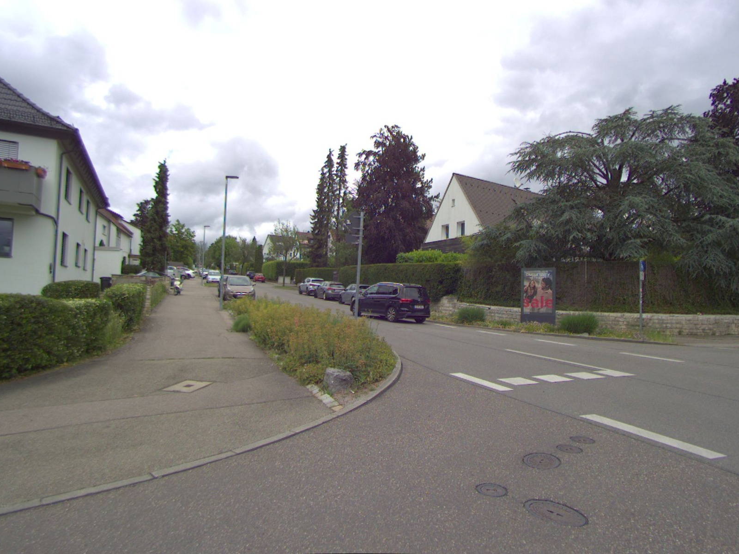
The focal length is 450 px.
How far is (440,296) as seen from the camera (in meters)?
26.4

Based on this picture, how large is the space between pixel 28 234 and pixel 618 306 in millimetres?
24635

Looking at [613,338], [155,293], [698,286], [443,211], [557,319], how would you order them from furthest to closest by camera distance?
[443,211] → [155,293] → [698,286] → [557,319] → [613,338]

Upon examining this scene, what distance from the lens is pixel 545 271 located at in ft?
63.4

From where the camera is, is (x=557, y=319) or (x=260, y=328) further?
(x=557, y=319)

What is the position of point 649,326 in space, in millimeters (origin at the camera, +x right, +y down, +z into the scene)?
(10371, 1745, 17021)

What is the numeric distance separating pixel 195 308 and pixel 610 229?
1864cm

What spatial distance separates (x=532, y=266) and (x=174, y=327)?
14.3 meters

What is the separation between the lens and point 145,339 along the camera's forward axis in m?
11.1

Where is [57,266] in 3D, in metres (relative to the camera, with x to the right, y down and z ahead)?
(-13.32, -0.42, 19.15)

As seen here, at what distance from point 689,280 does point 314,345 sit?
20610mm

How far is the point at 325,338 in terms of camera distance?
323 inches

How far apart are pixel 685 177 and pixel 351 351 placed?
18.8 metres

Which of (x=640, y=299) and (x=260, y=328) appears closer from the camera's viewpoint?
(x=260, y=328)

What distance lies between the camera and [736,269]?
20.0 m

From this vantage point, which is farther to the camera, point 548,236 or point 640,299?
point 548,236

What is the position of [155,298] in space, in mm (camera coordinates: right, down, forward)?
(-11605, 1107, 24407)

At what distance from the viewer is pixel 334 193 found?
57.4m

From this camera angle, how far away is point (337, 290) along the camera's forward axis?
1380 inches

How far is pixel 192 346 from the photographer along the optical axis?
10397 millimetres

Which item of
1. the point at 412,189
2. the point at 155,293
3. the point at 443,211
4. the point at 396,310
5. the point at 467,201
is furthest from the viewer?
the point at 412,189

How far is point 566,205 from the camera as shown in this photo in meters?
21.5

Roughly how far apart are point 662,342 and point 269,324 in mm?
12229
